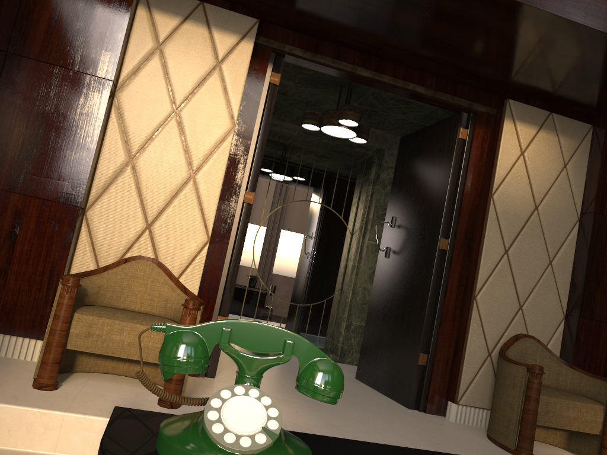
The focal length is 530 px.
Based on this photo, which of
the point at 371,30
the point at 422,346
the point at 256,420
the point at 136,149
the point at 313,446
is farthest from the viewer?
the point at 422,346

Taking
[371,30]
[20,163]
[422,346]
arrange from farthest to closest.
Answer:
1. [422,346]
2. [371,30]
3. [20,163]

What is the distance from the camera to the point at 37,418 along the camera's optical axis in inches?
67.1

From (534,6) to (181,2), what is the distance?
1662 millimetres

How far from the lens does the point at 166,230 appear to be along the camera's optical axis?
256 centimetres

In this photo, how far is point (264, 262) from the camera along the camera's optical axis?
4.60m

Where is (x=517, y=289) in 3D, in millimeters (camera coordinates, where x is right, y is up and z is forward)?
(1223, -354, 3001)

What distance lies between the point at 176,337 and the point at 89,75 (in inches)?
88.4

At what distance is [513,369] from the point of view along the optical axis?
2.53 meters

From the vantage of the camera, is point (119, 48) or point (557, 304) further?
point (557, 304)

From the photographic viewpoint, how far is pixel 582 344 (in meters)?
2.97

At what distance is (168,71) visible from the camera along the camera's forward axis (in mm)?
2604

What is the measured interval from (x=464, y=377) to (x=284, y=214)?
7.45ft

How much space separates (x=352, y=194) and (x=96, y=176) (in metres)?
2.74

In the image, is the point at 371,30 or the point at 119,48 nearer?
the point at 119,48

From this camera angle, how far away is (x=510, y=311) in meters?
2.97

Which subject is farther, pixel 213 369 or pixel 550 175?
pixel 550 175

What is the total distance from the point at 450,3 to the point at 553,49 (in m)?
0.61

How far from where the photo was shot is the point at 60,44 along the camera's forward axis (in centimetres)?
241

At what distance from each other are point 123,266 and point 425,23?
1.84 m

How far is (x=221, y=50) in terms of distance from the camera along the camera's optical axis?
8.77 ft

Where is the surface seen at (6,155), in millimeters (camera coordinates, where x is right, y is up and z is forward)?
(-1310, 318, 2321)

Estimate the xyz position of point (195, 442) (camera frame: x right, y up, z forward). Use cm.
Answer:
(-9, -19, 46)
